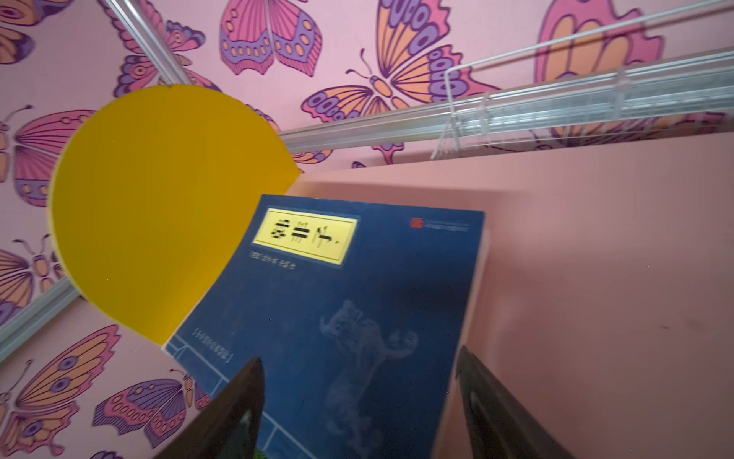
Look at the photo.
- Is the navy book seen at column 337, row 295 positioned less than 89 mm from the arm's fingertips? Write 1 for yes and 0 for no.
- 1
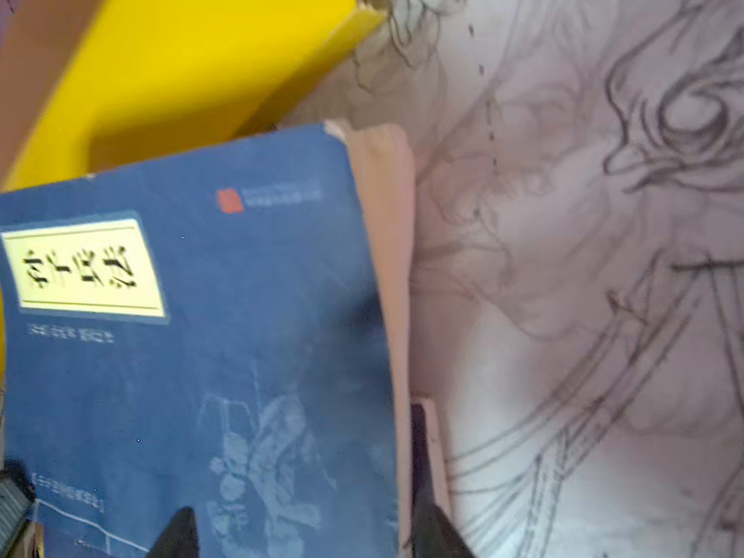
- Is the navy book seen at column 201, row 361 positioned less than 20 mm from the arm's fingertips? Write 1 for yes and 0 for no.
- 0
